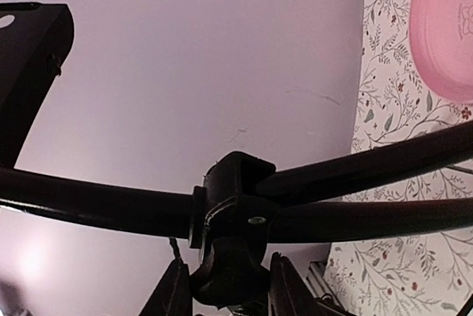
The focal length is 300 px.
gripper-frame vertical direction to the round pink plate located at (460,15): up
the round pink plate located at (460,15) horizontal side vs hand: right
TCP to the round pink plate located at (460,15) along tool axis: 23 centimetres
